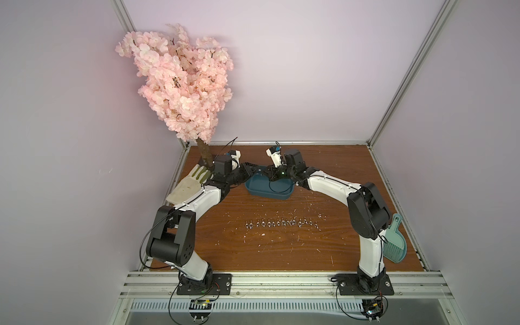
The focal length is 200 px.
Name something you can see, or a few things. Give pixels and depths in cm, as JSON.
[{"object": "pink artificial blossom tree", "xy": [188, 86], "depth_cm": 73.0}]
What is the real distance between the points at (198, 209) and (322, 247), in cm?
57.5
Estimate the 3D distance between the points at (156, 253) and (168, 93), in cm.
46.8
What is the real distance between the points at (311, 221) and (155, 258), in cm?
64.4
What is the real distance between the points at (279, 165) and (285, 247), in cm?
35.1
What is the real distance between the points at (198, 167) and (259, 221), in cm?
46.9
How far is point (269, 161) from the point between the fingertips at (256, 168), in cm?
8.1
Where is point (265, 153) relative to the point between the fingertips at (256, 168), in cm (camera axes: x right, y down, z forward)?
4.2, -6.3, -4.2
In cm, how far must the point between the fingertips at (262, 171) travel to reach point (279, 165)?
11.0
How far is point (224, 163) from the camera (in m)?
0.70
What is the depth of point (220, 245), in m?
0.85
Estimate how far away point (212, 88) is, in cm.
76.1
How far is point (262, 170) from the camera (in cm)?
89.8
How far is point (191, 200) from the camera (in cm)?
55.1
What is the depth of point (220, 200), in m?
0.67
